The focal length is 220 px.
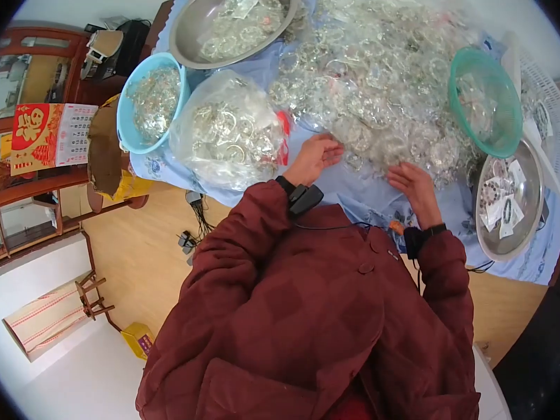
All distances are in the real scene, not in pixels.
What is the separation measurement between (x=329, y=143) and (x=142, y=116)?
566 mm

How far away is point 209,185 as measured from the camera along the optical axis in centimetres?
61.3

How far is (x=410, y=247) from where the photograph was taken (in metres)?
0.381

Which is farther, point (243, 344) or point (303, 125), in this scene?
point (303, 125)

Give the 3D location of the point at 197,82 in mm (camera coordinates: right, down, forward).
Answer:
(-202, -312, 429)

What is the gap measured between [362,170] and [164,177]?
604mm

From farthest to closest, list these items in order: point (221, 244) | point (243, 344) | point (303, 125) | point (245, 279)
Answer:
point (303, 125) → point (221, 244) → point (245, 279) → point (243, 344)

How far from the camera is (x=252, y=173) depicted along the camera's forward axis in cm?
54.7

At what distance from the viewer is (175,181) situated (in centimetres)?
63.2

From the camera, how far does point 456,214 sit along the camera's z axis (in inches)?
17.36

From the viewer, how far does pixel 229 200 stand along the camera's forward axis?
1.904ft

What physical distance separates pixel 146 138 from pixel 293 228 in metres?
0.544

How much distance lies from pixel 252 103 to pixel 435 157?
0.463 metres

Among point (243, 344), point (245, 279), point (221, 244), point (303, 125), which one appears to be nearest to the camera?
point (243, 344)

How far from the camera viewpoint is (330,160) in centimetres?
46.6

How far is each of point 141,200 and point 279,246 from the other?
5.475 ft

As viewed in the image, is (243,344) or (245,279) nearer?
(243,344)

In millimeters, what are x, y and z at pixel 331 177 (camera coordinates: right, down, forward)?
(127, -80, 514)

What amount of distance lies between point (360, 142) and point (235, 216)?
0.317 meters

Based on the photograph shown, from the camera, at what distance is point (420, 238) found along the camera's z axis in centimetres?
36.0

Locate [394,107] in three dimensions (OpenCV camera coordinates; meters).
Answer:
(0.252, -0.226, 0.384)

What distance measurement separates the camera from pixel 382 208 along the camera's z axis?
0.480m

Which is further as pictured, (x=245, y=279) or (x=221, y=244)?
(x=221, y=244)
